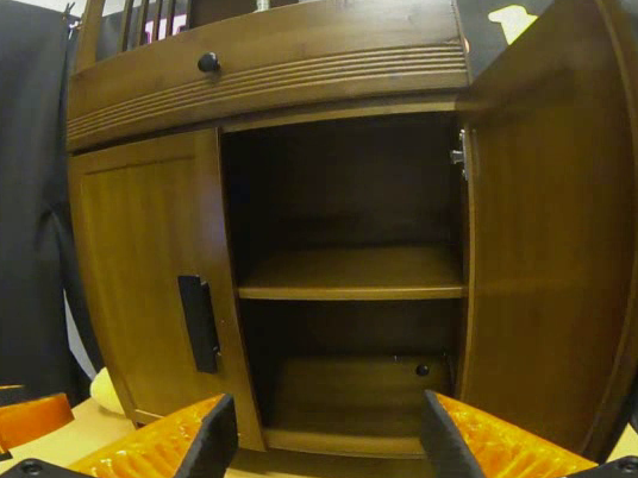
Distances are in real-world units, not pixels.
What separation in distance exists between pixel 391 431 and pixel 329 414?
114mm

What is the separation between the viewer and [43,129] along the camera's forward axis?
2.698 feet

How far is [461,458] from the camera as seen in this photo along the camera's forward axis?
9.1 centimetres

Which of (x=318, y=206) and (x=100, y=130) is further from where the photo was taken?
(x=318, y=206)

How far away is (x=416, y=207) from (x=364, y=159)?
14.3cm

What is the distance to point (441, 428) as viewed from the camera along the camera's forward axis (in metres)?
0.12

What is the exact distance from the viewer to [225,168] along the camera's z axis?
41.9 centimetres

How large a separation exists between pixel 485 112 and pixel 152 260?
42.0cm

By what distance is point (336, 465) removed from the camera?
56.8 centimetres

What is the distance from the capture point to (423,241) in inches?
27.39

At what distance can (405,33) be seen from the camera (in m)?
0.34

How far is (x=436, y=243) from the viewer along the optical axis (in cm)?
67.0

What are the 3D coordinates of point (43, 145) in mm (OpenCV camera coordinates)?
(-766, -294, 827)

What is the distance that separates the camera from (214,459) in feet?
0.37

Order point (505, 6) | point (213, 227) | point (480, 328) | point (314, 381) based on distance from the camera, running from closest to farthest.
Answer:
point (480, 328) → point (213, 227) → point (314, 381) → point (505, 6)

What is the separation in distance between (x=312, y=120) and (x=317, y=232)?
15.64 inches

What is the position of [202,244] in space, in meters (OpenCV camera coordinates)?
(-0.137, 0.007, 0.437)

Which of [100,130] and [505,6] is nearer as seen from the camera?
[100,130]

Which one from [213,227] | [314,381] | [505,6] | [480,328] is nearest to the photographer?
[480,328]

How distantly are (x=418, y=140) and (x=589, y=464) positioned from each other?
2.258 ft

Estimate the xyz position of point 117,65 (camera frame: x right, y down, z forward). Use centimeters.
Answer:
(-28.0, -27.1, 42.3)

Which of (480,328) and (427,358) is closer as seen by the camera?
(480,328)

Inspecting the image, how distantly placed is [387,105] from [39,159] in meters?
0.95
